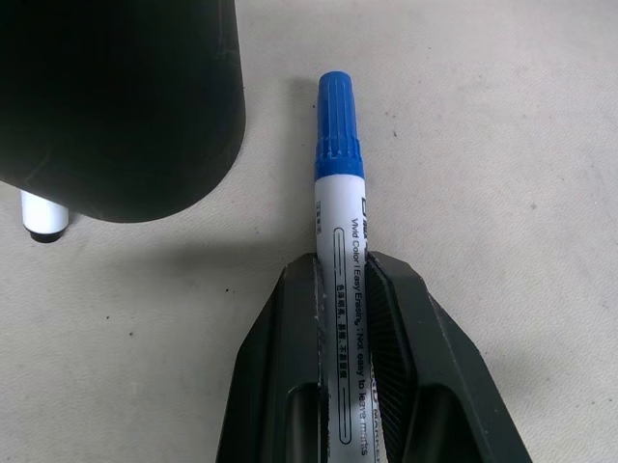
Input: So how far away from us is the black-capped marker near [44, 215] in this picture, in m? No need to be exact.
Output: ~0.10 metres
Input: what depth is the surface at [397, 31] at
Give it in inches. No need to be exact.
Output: ~5 inches
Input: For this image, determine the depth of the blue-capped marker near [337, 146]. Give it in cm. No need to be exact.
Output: ~10 centimetres
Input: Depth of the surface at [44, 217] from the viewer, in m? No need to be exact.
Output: ~0.10 metres
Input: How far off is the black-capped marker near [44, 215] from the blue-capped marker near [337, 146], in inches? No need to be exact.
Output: ~3 inches
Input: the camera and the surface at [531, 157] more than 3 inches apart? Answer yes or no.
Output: yes
